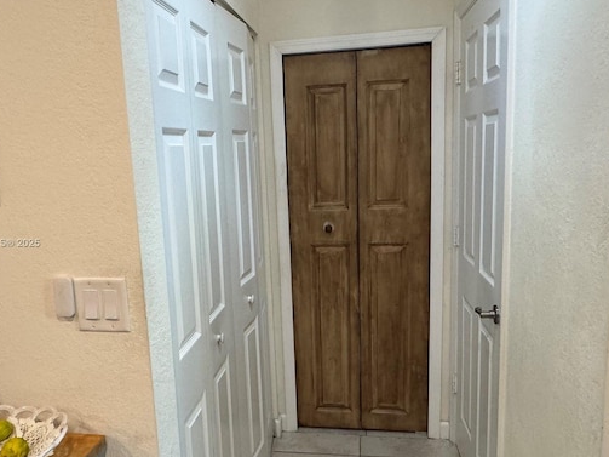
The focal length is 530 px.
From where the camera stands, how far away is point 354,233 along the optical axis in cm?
267

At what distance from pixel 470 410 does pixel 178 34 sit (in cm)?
188

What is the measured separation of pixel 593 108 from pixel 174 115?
97 centimetres

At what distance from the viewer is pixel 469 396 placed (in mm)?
2322

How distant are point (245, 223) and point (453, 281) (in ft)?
3.56

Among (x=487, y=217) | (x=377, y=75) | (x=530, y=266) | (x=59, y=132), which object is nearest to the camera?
(x=59, y=132)

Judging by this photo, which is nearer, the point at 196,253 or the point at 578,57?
the point at 578,57

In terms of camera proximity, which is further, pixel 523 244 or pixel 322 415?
pixel 322 415

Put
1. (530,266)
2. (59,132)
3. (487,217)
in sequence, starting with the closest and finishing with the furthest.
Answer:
(59,132)
(530,266)
(487,217)

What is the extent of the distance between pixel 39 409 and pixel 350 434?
1935mm

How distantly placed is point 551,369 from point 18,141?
1.36 meters

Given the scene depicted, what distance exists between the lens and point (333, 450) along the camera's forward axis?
8.75 ft

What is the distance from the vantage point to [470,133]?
223cm

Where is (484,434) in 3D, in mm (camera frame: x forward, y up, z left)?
(2063, -786, -686)

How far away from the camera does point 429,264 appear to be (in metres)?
2.65

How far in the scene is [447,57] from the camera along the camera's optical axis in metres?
2.47

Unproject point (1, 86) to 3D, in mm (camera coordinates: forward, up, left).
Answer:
(1117, 304, 649)

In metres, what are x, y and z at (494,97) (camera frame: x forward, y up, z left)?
(1.85, 0.44, -0.64)

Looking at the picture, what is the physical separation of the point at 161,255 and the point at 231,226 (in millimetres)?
716

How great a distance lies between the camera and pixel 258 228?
7.90ft

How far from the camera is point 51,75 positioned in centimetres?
110

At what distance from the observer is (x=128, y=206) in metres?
1.12
